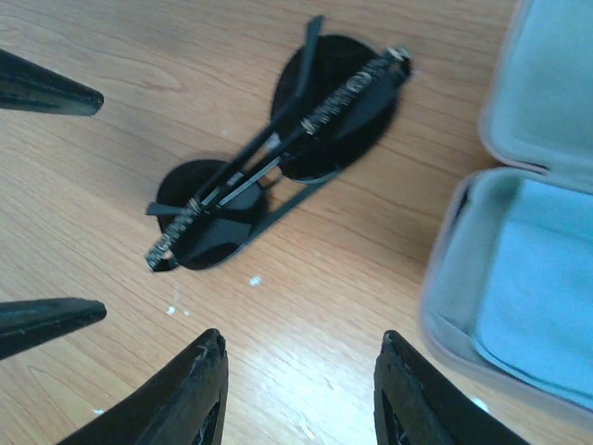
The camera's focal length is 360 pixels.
(1) depth of the pale blue cloth at [546, 297]
Reply in plain English.
Solution: The camera is separated from the pale blue cloth at [546, 297] by 108 millimeters.
(2) I'm wondering how far the pale blue cloth at [546, 297] is from the pink case at [450, 279]. Reply in plain English.
Solution: Going straight from the pink case at [450, 279] to the pale blue cloth at [546, 297] covers 28 millimeters.
(3) From where this photo was taken, how far away is the pink case at [450, 279]? Reply in plain English.
Solution: The depth of the pink case at [450, 279] is 113 millimeters.
